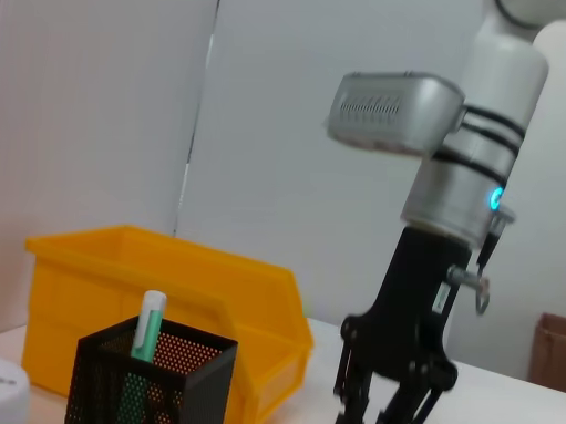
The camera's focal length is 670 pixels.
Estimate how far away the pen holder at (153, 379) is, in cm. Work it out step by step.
Actual size ~ 9.3 cm
Edge pixels: (73, 370), (232, 370)
Size in pixels = 232 - 73 = 159 px
Distance = focal length * actual size / size in pixels = 670 * 9.3 / 159 = 39.2 cm
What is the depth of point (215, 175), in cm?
97.3
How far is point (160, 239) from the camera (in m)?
0.651
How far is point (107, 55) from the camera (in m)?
0.733
